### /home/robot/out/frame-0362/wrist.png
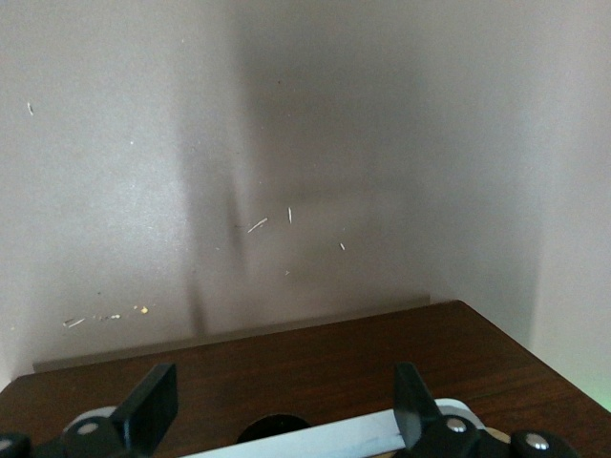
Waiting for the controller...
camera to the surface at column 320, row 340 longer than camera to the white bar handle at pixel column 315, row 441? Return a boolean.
True
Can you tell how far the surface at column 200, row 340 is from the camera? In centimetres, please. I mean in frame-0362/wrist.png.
Roughly 27.6 cm
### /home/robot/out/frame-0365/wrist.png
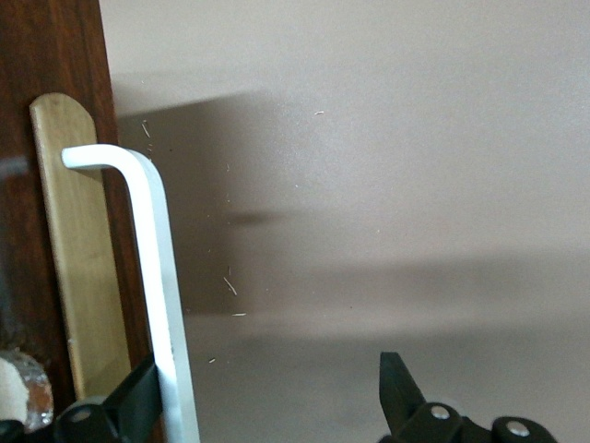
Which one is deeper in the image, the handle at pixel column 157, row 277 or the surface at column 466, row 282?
The surface at column 466, row 282
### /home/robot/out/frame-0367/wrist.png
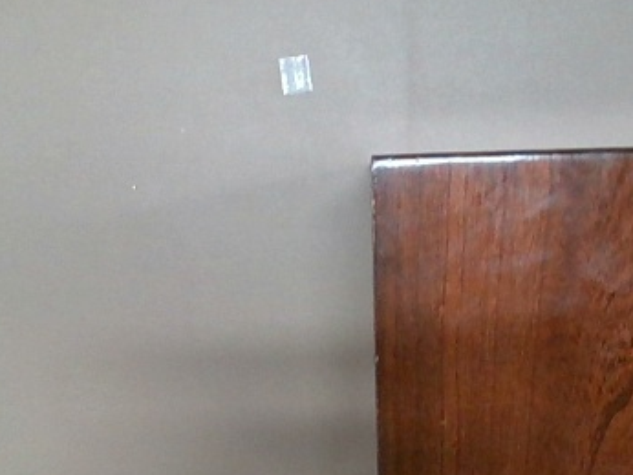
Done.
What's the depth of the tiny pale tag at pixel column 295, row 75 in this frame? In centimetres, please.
Roughly 59.3 cm
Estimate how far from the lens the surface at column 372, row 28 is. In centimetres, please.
Roughly 58.6 cm
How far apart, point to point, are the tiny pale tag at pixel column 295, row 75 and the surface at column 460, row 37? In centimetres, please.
Roughly 13.6 cm
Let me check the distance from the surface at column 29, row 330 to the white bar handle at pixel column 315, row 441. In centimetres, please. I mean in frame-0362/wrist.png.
Roughly 21.4 cm
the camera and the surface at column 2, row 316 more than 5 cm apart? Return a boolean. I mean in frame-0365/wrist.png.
True
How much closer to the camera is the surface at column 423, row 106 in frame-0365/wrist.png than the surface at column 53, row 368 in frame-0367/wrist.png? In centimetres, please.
37.8 cm
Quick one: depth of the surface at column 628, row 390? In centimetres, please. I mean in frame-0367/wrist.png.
Roughly 39.0 cm
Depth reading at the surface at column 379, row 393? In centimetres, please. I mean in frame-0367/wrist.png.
Roughly 39.8 cm
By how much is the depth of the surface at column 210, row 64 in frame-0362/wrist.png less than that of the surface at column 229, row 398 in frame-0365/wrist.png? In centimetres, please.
6.6 cm
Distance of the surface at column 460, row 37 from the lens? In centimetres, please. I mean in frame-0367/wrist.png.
Roughly 58.2 cm
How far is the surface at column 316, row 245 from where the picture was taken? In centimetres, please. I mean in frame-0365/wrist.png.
Roughly 27.1 cm
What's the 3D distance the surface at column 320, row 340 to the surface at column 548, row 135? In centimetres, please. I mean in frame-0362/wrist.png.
Roughly 24.1 cm
